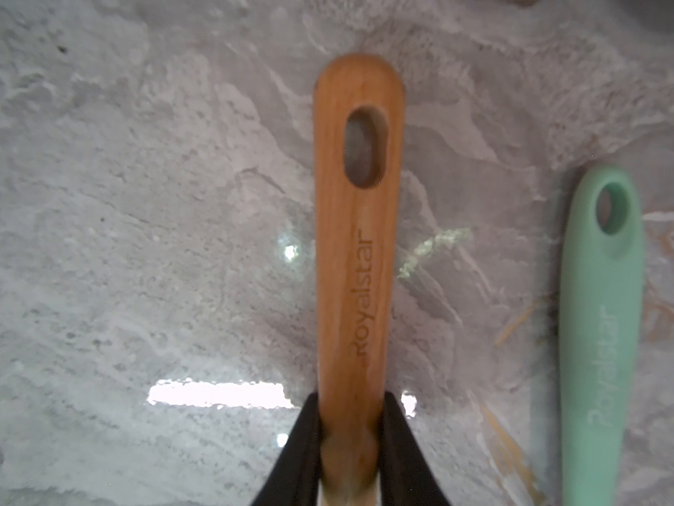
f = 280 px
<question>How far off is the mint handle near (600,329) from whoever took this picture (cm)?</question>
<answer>Depth: 8cm.</answer>
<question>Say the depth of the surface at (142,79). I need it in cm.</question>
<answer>Close to 8cm.</answer>
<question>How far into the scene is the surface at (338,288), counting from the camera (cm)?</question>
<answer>7cm or so.</answer>
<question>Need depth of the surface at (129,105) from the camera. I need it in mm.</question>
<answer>Roughly 81mm from the viewpoint.</answer>
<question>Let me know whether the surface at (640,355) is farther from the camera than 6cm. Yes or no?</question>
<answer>yes</answer>
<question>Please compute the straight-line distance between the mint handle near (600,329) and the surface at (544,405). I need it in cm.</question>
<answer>Around 3cm.</answer>
